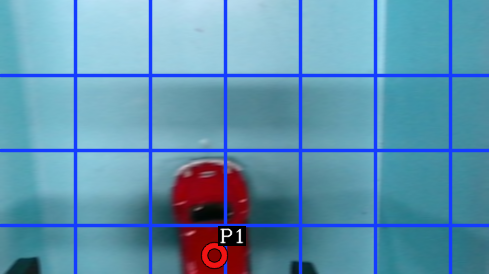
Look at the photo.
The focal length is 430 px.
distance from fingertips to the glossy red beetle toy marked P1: 8.7 cm
